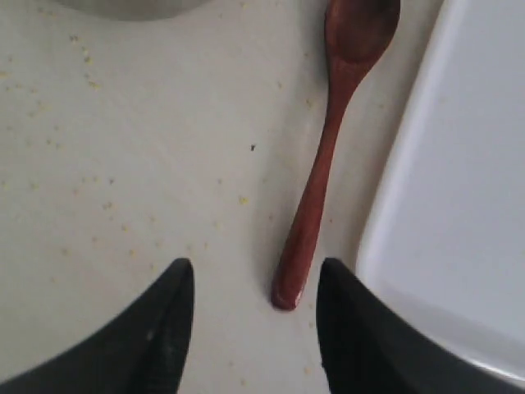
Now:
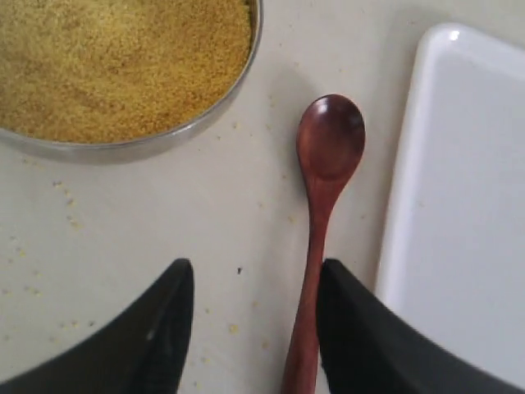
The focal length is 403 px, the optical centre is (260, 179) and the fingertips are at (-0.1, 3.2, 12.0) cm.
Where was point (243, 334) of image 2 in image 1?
[252, 206]
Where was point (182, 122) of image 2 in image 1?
out of view
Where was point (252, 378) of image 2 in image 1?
[256, 244]
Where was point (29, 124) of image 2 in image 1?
out of view
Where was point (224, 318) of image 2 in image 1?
[235, 190]
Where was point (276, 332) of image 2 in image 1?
[283, 207]
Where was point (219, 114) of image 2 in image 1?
out of view
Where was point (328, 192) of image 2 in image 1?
[350, 76]
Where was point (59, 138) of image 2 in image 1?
out of view
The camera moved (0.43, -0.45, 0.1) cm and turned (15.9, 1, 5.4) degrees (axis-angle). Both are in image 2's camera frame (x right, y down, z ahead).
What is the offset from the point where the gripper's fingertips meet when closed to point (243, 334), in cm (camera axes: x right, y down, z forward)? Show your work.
Match in image 1: (252, 206)
Lens distortion: small, but the parallax is too slight for a reliable depth
Depth by eye ≈ 20.1 cm
Right of the camera = (x − centre x) × depth / focal length = (243 − 260) × 20.1 / 403 = -0.8 cm
Down from the camera = (y − centre y) × depth / focal length = (334 − 179) × 20.1 / 403 = 7.7 cm
From the fingertips = (right, down, depth) − fingertips = (-0.8, 7.7, 20.1) − (-0.1, 3.2, 12.0) = (-0.7, 4.5, 8.1) cm
Between the fingers? no
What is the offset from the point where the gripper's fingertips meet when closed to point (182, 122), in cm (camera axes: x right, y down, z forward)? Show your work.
Match in image 1: out of view, so can't triangulate
Depth by eye ≈ 17.1 cm
Right of the camera = (x − centre x) × depth / focal length = (182 − 260) × 17.1 / 403 = -3.3 cm
Down from the camera = (y − centre y) × depth / focal length = (122 − 179) × 17.1 / 403 = -2.4 cm
From the fingertips = (right, down, depth) − fingertips = (-3.3, -2.4, 17.1) − (-0.1, 3.2, 12.0) = (-3.2, -5.6, 5.1) cm
Between the fingers? no
